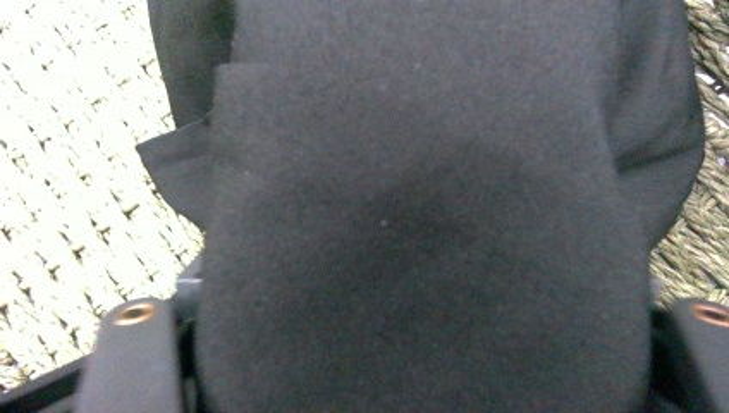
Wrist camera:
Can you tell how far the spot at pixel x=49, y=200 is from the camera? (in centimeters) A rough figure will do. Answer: 14
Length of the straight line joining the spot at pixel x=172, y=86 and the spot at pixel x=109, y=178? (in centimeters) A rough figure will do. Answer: 4
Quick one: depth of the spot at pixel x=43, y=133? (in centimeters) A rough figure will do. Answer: 15
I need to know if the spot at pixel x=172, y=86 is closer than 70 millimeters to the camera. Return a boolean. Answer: false
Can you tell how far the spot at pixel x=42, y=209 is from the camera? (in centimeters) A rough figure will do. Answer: 14
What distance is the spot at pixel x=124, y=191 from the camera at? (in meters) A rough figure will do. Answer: 0.14
